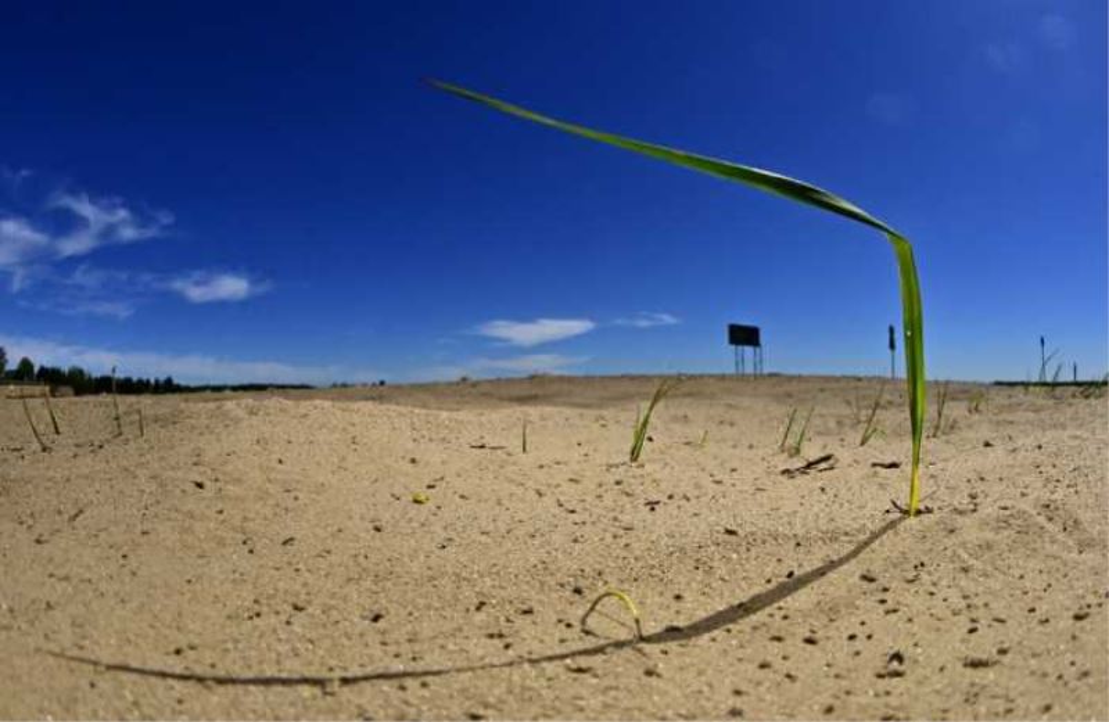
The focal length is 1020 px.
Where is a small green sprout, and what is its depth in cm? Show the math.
Position in the image: (117, 408)
Edge pixels: (112, 366), (119, 435)
Apparent span = sqrt((119 - 112)**2 + (435 - 366)**2) = 69 px
Real span ~ 8.5 cm
Depth = focal length * real span / apparent span = 1020 * 8.5 / 69 = 125.7 cm
